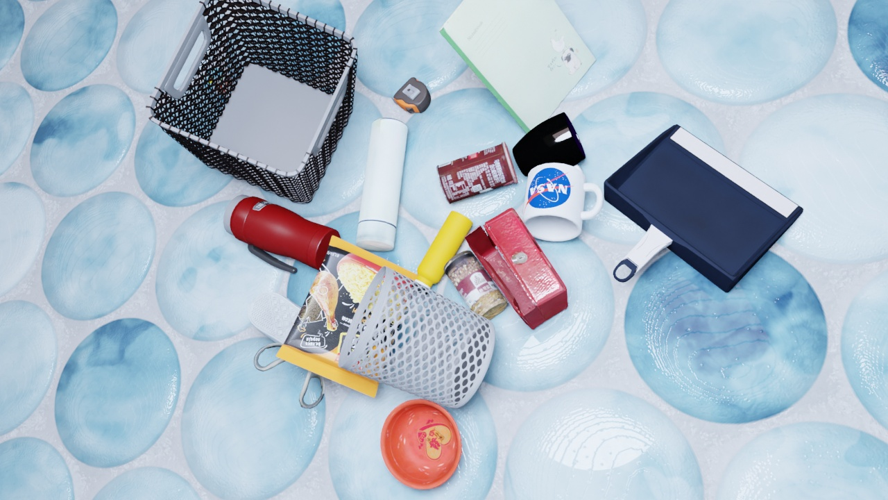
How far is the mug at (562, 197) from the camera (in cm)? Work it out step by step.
Edge pixels: (524, 202), (603, 202)
True size across the view: about 12.3 cm
Apparent size = 603 - 524 = 79 px
Focal length: about 640 px
Distance from the camera = focal length * true size / apparent size = 640 * 12.3 / 79 = 99.6 cm
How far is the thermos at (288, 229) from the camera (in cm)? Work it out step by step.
Edge pixels: (226, 209), (328, 249)
True size across the view: about 19.3 cm
Apparent size = sqrt((328 - 226)^2 + (249 - 209)^2) = 110 px
Distance from the camera = focal length * true size / apparent size = 640 * 19.3 / 110 = 112.3 cm
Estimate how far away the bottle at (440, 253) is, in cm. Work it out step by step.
Edge pixels: (463, 215), (422, 284)
True size across the view: about 13.2 cm
Apparent size = sqrt((463 - 422)^2 + (284 - 215)^2) = 80 px
Distance from the camera = focal length * true size / apparent size = 640 * 13.2 / 80 = 105.6 cm
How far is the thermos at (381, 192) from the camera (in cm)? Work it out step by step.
Edge pixels: (391, 118), (374, 251)
True size across the view: about 23.2 cm
Apparent size = sqrt((391 - 374)^2 + (251 - 118)^2) = 134 px
Distance from the camera = focal length * true size / apparent size = 640 * 23.2 / 134 = 110.8 cm
